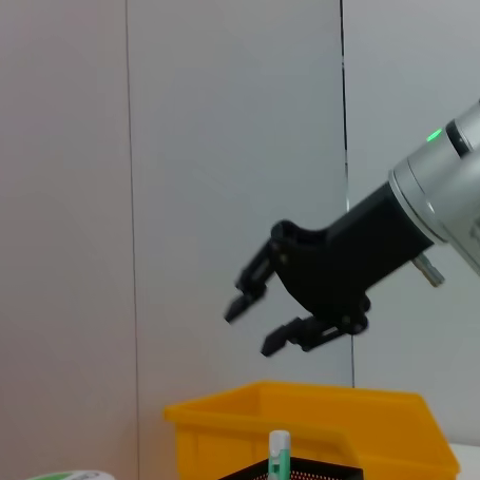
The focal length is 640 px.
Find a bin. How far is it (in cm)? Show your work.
Pixel: (383, 433)
Edge pixels: (176, 444), (446, 444)
Apparent size = 446 - 176 = 270 px
True size ≈ 23.3 cm
Distance from the camera = focal length × true size / apparent size = 640 × 23.3 / 270 = 55.2 cm
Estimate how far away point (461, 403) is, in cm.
87.0
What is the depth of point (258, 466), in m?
0.43
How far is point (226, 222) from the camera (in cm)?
70.4
